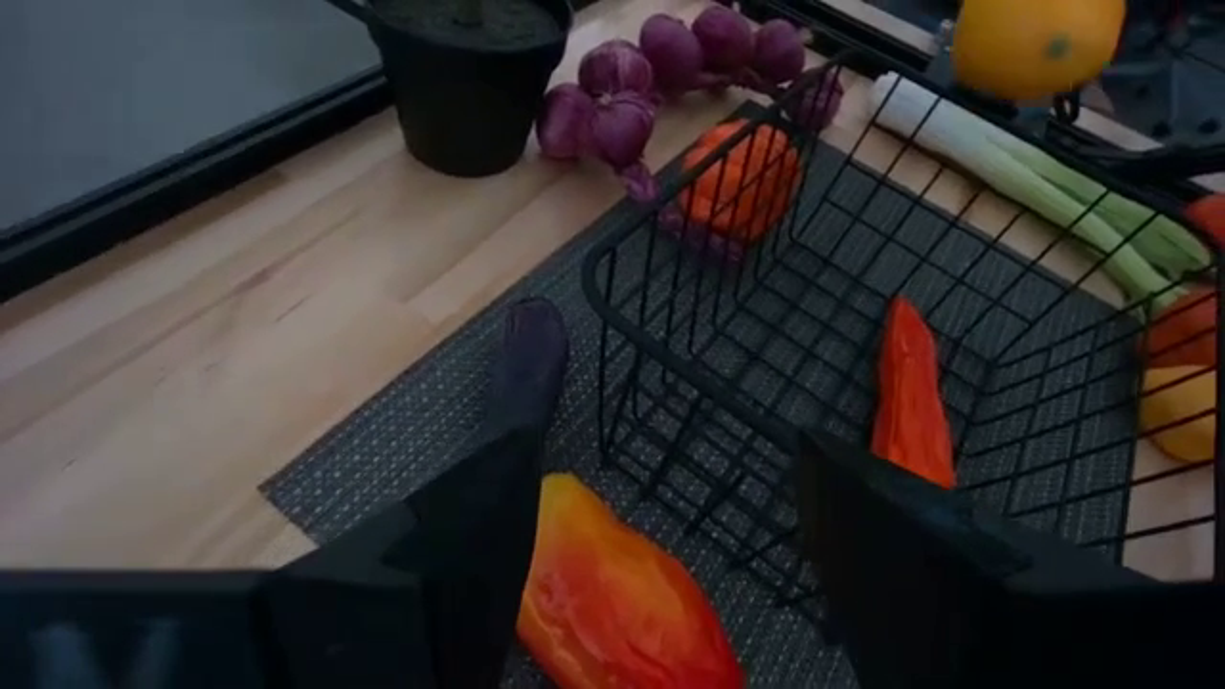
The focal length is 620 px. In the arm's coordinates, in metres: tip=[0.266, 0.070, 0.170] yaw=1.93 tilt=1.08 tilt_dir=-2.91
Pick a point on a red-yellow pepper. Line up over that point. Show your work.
Red-yellow pepper: pixel (619, 628)
Spot straight below the gripper: (560, 656)
Gap right in the picture ≈ 0.017 m
Gap up in the picture ≈ 0.009 m
Picture right, in the arm's axes = (cos(yaw), sin(yaw)) = (cos(1.93), sin(1.93)) = (-0.352, 0.936)
Picture up, in the arm's axes = (-sin(yaw), cos(yaw)) = (-0.936, -0.352)
Move = gap right * picture right + gap up * picture up = 0.017 * (-0.352, 0.936) + 0.009 * (-0.936, -0.352) = (-0.014, 0.013) m
New position = tip + move = (0.266, 0.070) + (-0.014, 0.013) = (0.252, 0.083) m
Distance to move = sqrt((-0.014)^2 + 0.013^2) = 0.019 m
Lined up before the move (within 0.02 m)? 0.019 < 0.02, so yes
